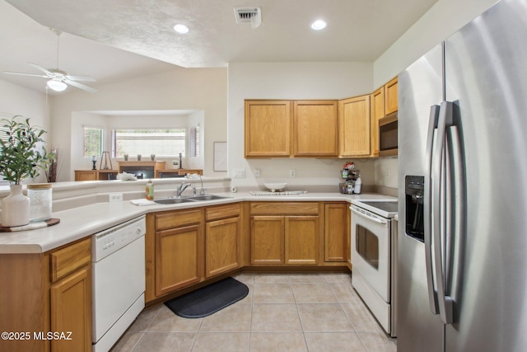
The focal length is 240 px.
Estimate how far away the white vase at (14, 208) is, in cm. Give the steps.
Edges: (14, 184), (14, 226)
True size ≈ 22.6 cm
Apparent size = 226 - 184 = 42 px
Depth = focal length * true size / apparent size = 240 * 22.6 / 42 = 129.1 cm
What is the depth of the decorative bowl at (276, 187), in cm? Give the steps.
Edges: (263, 185), (286, 185)
True size ≈ 29.2 cm
Apparent size = 286 - 263 = 23 px
Depth = focal length * true size / apparent size = 240 * 29.2 / 23 = 304.7 cm
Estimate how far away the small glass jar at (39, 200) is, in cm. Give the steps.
Edges: (39, 183), (39, 221)
True size ≈ 22.3 cm
Apparent size = 221 - 183 = 38 px
Depth = focal length * true size / apparent size = 240 * 22.3 / 38 = 140.8 cm
